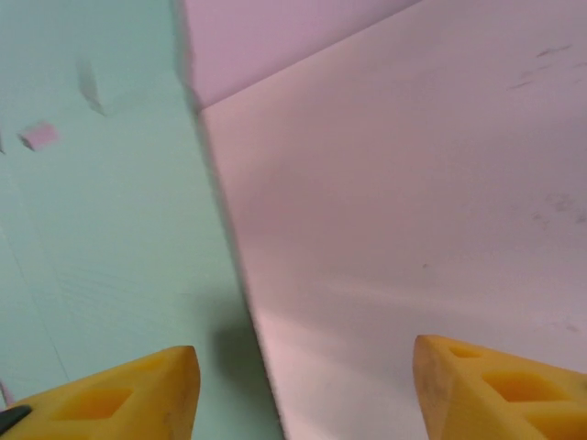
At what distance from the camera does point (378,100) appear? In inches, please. Maybe 16.1 in.
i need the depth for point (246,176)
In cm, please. Its depth is about 56.3 cm.
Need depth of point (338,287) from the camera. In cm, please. 34.2 cm or so.
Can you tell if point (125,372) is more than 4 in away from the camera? no
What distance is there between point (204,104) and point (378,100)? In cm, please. Around 51.8 cm.
